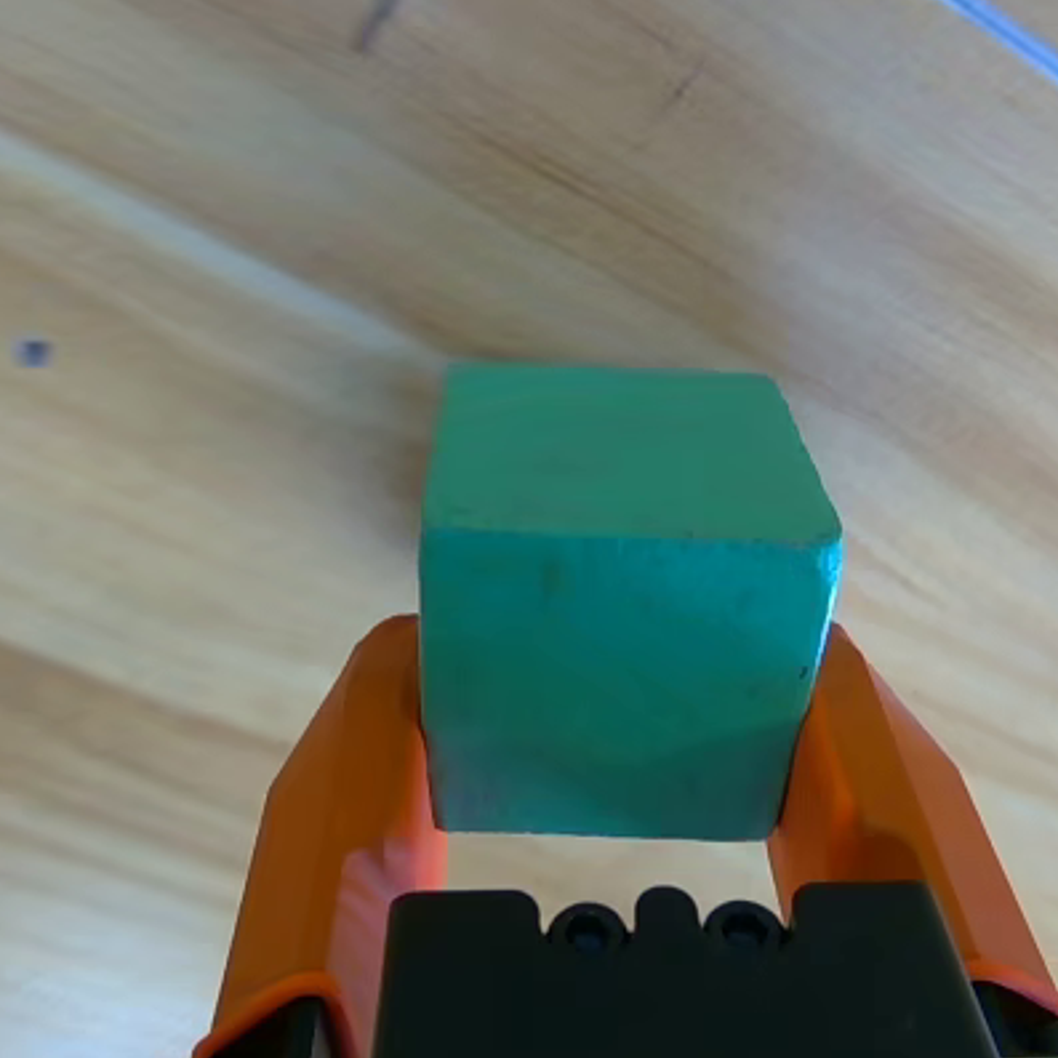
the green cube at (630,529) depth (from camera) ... 97 mm.
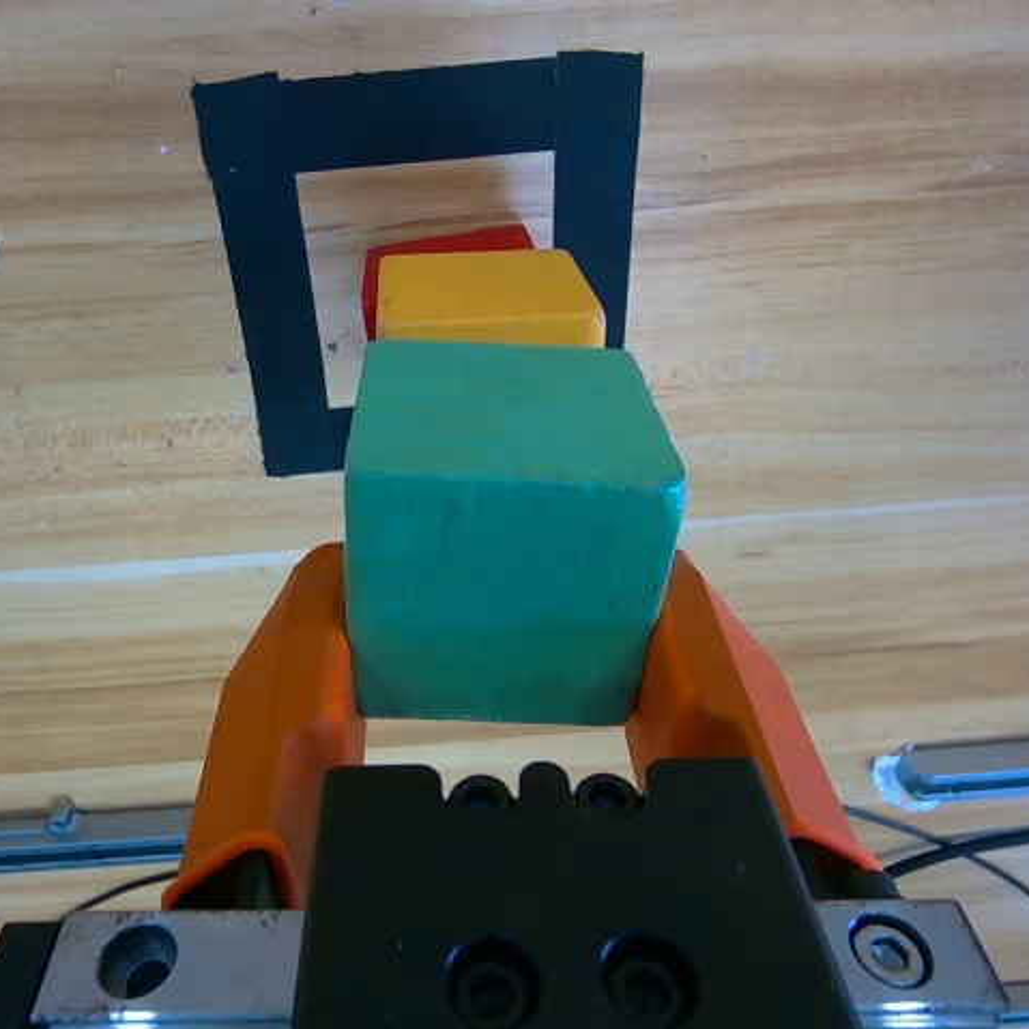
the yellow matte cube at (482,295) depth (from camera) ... 148 mm.
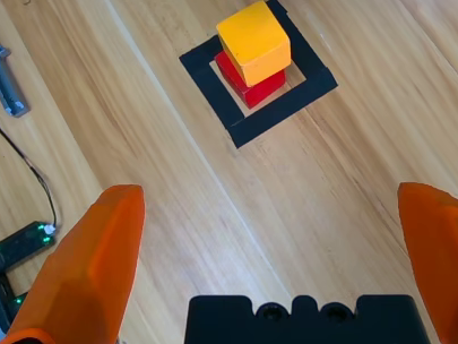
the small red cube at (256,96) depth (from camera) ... 371 mm.
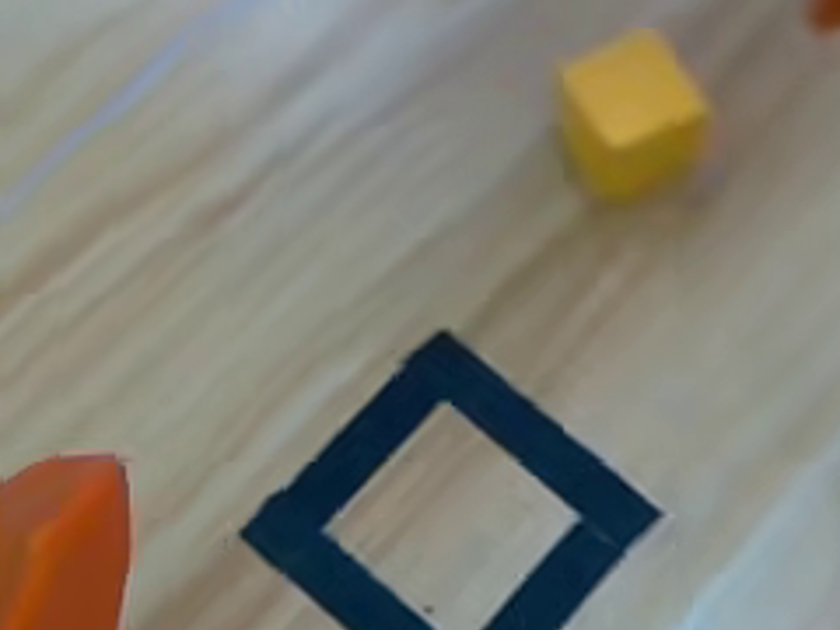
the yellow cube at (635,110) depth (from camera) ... 476 mm.
